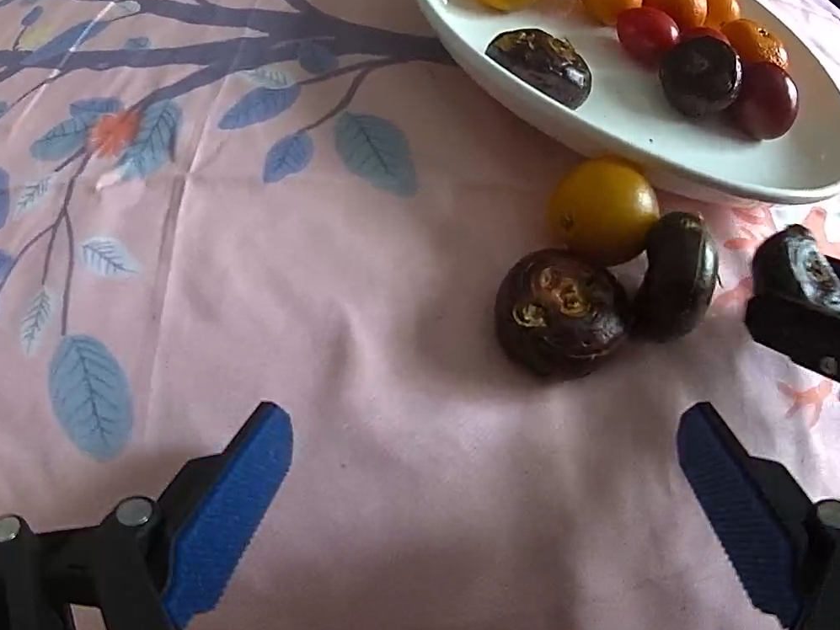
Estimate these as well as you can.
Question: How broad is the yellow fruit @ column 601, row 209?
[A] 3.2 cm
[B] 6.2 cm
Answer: [A] 3.2 cm

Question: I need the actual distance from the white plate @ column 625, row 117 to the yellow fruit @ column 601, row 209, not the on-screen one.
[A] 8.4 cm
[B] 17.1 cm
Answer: [A] 8.4 cm

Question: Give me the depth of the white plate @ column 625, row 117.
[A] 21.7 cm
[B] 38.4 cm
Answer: [A] 21.7 cm

